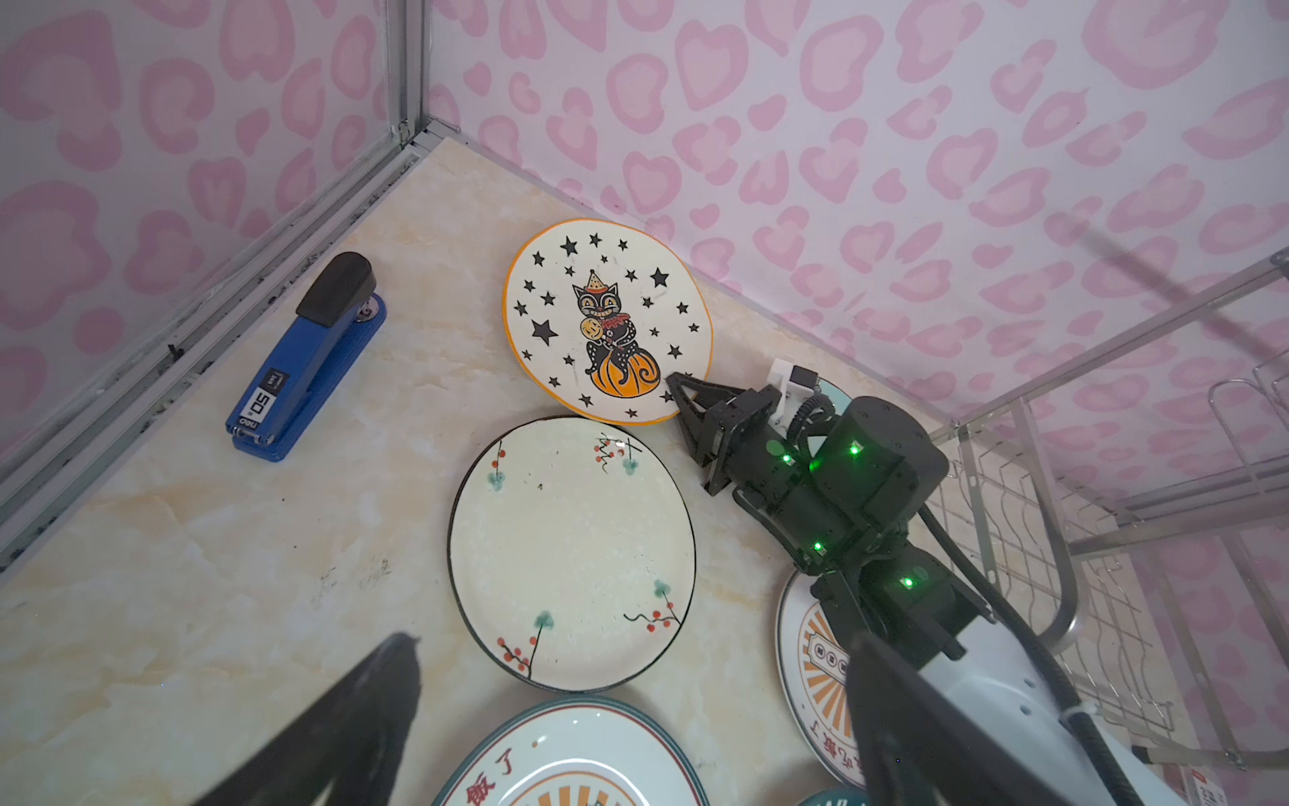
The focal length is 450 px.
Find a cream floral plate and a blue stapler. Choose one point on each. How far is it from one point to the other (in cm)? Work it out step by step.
Cream floral plate: pixel (570, 539), depth ≈ 36.8 cm
Blue stapler: pixel (338, 323), depth ≈ 33.3 cm
Gap in the image plane ≈ 23.1 cm
Depth gap = 36.8 - 33.3 = 3.5 cm
Distance = √(gap in the image plane² + depth gap²) = √(23.1² + 3.5²) = 23.4 cm
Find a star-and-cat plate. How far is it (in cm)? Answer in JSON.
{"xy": [601, 356], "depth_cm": 45.3}
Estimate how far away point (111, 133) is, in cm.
28.3
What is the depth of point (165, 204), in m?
0.333
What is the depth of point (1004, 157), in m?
0.446
